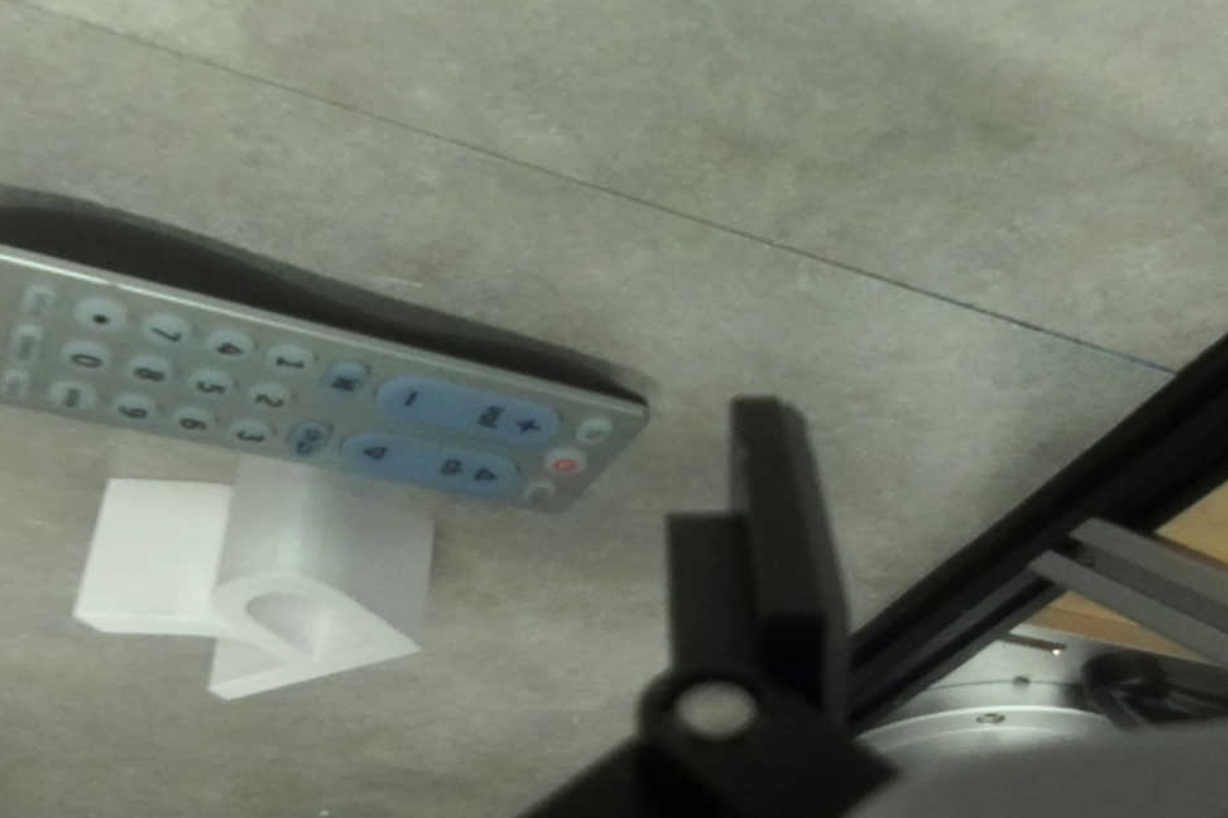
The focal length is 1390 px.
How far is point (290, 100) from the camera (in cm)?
25.7
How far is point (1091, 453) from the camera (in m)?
0.355
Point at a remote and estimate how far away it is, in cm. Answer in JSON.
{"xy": [80, 315], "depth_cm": 26.5}
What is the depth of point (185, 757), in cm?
50.9
